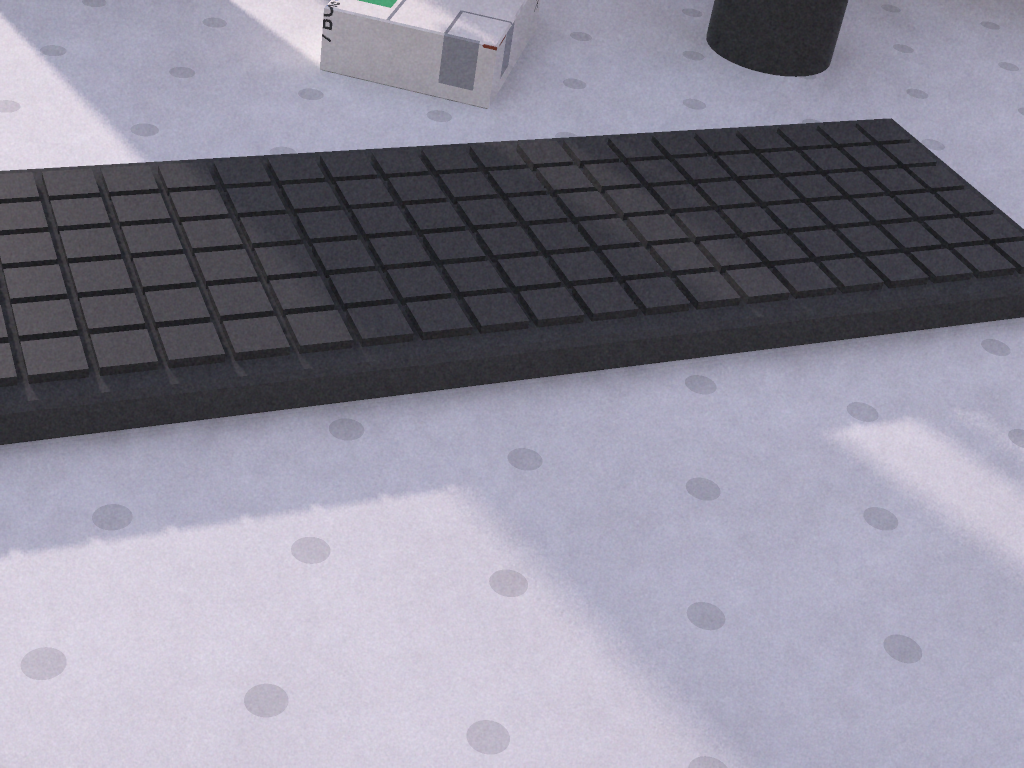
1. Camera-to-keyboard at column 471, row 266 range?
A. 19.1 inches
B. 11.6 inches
A
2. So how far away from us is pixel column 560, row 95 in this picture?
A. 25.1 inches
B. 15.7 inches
A
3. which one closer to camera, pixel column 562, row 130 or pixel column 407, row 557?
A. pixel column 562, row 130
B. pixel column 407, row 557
B
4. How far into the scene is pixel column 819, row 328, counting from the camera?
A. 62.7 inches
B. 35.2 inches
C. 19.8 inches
C
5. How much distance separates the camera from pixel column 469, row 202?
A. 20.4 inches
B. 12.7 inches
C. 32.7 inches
A
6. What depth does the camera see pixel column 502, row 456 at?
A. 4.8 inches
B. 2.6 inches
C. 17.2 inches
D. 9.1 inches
C
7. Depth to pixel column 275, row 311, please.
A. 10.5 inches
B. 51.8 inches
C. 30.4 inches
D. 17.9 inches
D
